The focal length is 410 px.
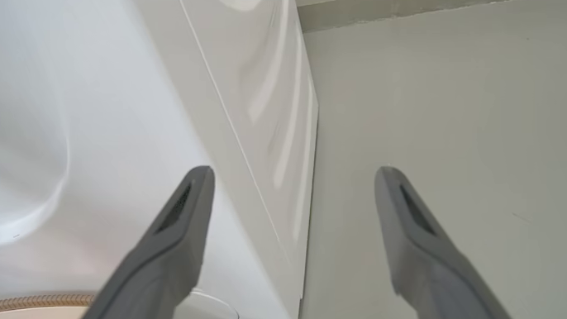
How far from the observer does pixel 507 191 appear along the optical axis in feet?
1.970

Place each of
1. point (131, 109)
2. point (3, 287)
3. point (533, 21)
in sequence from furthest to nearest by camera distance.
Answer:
point (533, 21)
point (3, 287)
point (131, 109)

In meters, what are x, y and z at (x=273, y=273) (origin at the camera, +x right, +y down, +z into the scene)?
(-0.010, 0.118, 0.425)

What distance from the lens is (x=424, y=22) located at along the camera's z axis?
1.019 meters

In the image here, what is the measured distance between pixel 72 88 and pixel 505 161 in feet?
2.040

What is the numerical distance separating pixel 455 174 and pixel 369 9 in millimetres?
592

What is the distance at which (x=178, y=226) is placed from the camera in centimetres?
8.8

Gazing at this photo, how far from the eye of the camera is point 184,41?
0.270 meters

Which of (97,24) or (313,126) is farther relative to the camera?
(313,126)

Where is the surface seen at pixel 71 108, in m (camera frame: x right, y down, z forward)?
(-0.144, -0.034, 0.272)

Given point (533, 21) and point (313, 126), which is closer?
point (313, 126)

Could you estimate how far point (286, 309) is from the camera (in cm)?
46.0

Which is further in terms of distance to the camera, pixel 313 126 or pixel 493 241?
pixel 313 126

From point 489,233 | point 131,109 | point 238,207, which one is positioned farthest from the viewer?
point 489,233

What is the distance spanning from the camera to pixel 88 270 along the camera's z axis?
1.421 feet

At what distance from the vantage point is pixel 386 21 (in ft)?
3.532

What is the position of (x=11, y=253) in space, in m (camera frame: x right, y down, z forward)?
(-0.286, 0.099, 0.424)

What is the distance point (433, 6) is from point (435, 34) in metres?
0.110

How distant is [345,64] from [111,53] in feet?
2.589

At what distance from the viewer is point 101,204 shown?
34.4 cm

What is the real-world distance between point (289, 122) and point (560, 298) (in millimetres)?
393

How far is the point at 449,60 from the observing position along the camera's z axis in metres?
0.873

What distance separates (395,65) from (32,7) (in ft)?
2.630
